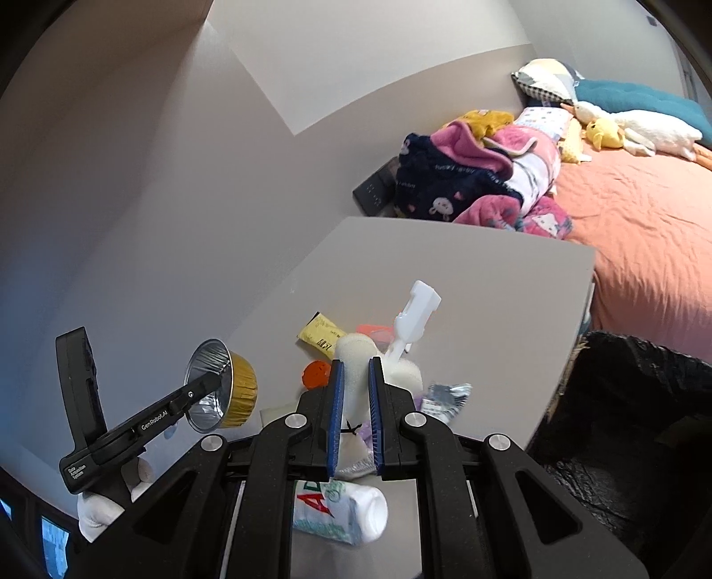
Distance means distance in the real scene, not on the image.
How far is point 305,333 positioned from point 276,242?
23.2 centimetres

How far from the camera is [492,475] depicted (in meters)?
0.05

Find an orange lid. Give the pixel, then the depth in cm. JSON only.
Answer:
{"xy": [316, 372], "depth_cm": 28.9}

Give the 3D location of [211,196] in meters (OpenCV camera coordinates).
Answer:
(-0.256, -0.181, 0.406)

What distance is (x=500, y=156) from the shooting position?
421 mm

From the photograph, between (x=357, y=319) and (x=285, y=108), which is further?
(x=285, y=108)

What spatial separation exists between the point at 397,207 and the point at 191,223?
0.46 meters

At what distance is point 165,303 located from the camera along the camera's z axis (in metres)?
0.40

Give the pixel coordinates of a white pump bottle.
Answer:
(417, 315)

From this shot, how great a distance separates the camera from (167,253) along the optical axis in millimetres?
383

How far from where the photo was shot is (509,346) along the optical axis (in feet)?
0.75

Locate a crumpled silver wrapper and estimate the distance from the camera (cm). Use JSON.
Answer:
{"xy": [445, 397], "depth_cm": 20.8}

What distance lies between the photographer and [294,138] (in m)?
0.47

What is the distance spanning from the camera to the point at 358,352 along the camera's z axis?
0.12 m

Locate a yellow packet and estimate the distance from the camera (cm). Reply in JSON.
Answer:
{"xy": [321, 334], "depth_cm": 34.2}

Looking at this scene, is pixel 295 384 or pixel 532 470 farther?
pixel 295 384

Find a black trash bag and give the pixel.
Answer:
(623, 400)

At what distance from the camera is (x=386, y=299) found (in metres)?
0.36

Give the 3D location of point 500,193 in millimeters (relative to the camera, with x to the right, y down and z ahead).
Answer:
(266, -198, 431)

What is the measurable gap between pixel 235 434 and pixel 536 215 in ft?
2.50

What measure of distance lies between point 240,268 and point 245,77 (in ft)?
1.26

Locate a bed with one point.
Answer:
[645,231]

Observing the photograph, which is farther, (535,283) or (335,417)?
(535,283)
